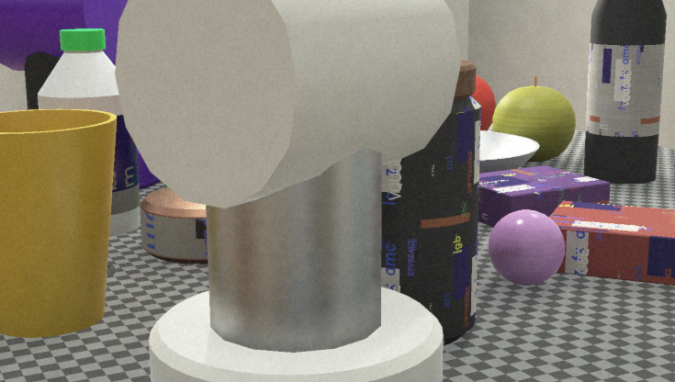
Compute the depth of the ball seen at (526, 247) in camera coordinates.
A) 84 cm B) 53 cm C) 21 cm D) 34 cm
B
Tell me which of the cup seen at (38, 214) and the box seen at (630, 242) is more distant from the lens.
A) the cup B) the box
B
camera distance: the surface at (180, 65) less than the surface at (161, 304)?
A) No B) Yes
B
